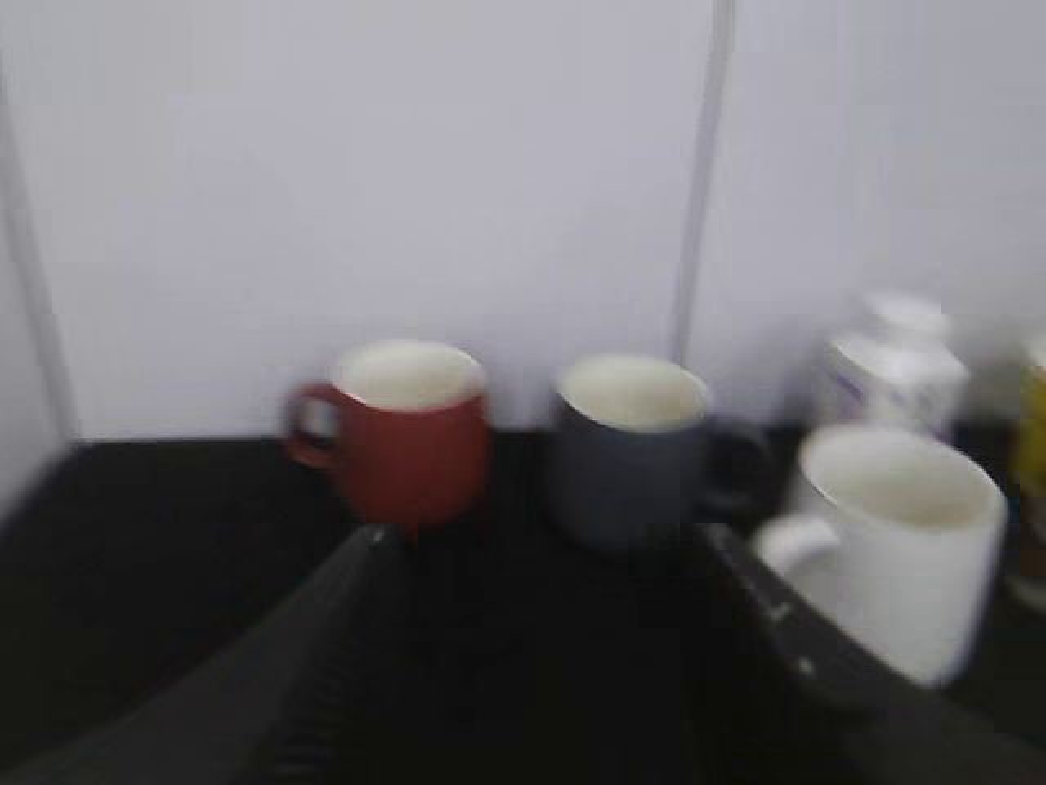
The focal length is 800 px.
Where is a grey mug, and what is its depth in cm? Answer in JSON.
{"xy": [638, 437], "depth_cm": 40.2}
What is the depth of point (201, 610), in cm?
37.0
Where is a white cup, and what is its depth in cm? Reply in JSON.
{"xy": [888, 540], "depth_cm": 30.5}
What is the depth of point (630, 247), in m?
0.507
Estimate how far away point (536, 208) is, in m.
0.490
